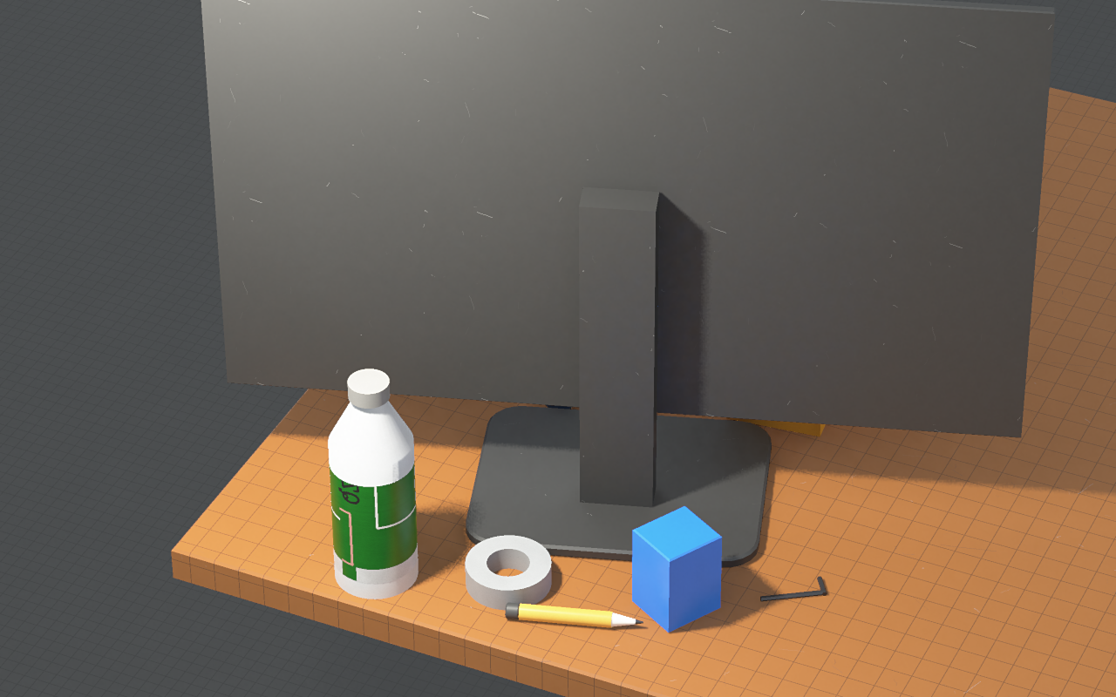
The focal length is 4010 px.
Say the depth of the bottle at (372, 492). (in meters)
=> 2.88m
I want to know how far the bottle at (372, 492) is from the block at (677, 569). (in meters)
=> 0.23m
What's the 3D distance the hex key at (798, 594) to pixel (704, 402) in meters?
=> 0.16m
